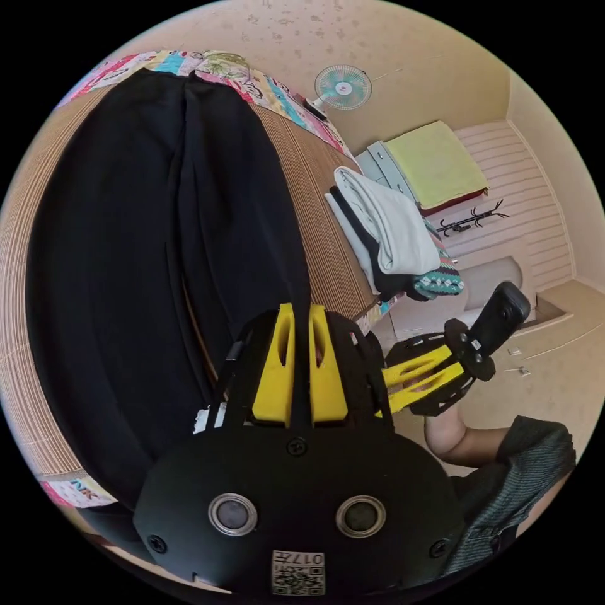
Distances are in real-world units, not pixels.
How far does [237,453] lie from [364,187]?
63.0 cm

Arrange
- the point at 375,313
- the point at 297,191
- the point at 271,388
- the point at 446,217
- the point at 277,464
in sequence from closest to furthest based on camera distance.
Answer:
the point at 277,464 < the point at 271,388 < the point at 297,191 < the point at 375,313 < the point at 446,217

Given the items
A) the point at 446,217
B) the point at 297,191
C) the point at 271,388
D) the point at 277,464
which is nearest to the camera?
the point at 277,464

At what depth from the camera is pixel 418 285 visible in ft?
2.05

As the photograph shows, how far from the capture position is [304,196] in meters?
0.47

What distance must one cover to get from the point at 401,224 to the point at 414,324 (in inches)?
105.60

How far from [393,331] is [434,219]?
204.2cm

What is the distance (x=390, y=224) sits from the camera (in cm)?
46.9

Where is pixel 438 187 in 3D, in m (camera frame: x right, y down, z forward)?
(1.467, -1.344, 1.369)

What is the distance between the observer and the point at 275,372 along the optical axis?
76 millimetres

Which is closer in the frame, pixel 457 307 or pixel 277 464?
pixel 277 464

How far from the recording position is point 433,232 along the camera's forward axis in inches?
26.40

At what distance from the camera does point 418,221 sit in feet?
1.85

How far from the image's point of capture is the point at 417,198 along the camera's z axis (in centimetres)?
151.7

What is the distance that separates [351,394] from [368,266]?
607mm

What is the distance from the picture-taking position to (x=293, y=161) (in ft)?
1.57

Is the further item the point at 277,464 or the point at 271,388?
the point at 271,388

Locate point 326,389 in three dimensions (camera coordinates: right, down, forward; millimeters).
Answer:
(8, 34, 70)

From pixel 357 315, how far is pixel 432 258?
15.56 inches

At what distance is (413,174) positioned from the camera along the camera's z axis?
1463mm

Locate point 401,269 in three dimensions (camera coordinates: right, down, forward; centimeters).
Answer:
(29.7, -12.1, 50.1)

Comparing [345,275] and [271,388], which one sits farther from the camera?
[345,275]

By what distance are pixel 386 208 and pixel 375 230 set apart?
8.5 centimetres
